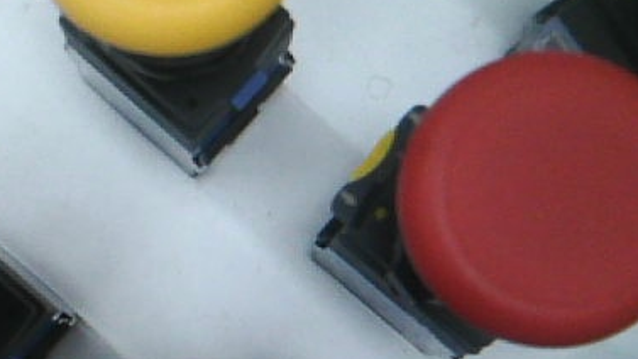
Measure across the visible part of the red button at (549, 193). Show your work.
Actual size ≈ 3.7 cm
Endpoints: (549, 53), (549, 344)
Size in the image = 344 - 53 = 291 px
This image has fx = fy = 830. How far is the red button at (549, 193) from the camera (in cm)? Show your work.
Depth = focal length · actual size / size in the image = 830 · 3.7 / 291 = 10.6 cm
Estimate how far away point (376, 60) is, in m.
0.183
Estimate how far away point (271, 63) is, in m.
0.153
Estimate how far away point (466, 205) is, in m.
0.105
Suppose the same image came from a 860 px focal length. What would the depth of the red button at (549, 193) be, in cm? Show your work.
Depth = focal length · actual size / size in the image = 860 · 3.7 / 291 = 10.9 cm
